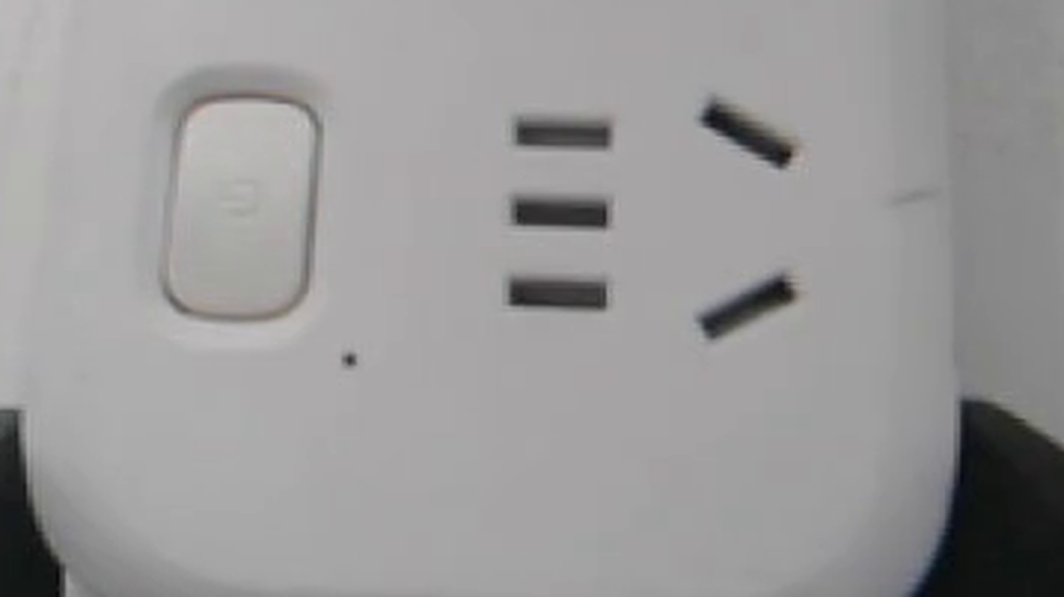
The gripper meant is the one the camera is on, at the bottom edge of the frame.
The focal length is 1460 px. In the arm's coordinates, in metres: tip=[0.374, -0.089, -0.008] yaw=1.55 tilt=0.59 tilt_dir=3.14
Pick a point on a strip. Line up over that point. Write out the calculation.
Strip: at (479, 429)
Spot straight below the gripper: (493, 570)
Error right in the image ≈ -0.001 m
Error up in the image ≈ 0.009 m
Image right, in the arm's axes = (cos(yaw), sin(yaw)) = (cos(1.55), sin(1.55)) = (0.021, 1.000)
Image up, in the arm's axes = (-sin(yaw), cos(yaw)) = (-1.000, 0.021)
Move = error right × image right + error up × image up = -0.001 × (0.021, 1.000) + 0.009 × (-1.000, 0.021) = (-0.009, -0.001) m
Target = tip + move = (0.374, -0.089) + (-0.009, -0.001) = (0.365, -0.090) m
Distance to move = √((-0.009)² + (-0.001)²) = 0.009 m
Lined up already (within 0.02 m)? 0.009 < 0.02, so yes
